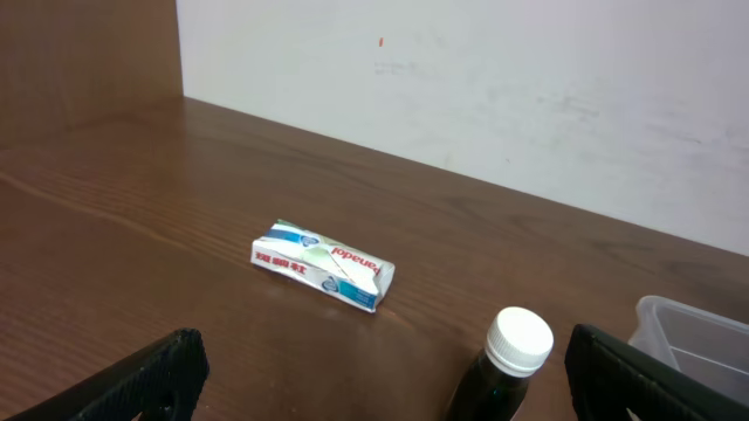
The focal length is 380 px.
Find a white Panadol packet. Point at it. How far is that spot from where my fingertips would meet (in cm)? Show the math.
Where the fingertips would meet: at (373, 346), depth ≈ 9.5 cm
White Panadol packet: at (322, 266), depth ≈ 32.3 cm
Forward = object depth − fingertip depth = 32.3 − 9.5 = 22.8 cm
Right of the fingertips ≈ -4.6 cm
Down from the fingertips ≈ 1.3 cm
Straight-line distance = √(forward² + right² + down²) = √(22.8² + (-4.6)² + 1.3²) = 23.3 cm
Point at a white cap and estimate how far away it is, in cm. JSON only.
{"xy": [517, 340], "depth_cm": 18.2}
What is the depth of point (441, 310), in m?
0.348
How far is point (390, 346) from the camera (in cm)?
30.4
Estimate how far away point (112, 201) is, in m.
0.400
